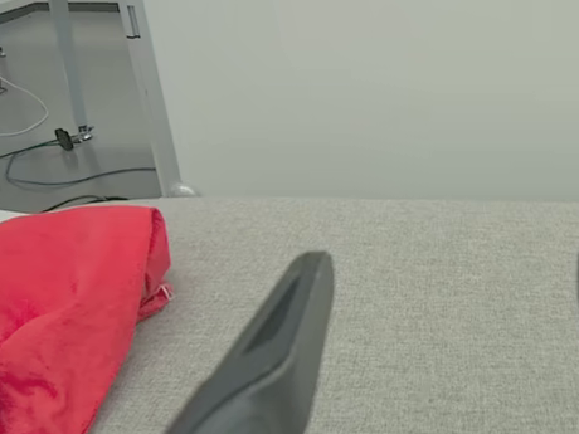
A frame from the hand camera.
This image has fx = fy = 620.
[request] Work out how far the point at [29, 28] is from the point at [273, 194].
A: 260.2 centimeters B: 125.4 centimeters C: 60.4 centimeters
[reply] A
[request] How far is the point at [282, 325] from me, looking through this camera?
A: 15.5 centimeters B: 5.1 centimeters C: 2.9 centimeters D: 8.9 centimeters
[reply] D
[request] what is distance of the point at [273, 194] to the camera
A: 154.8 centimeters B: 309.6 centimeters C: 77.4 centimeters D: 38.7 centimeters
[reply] C
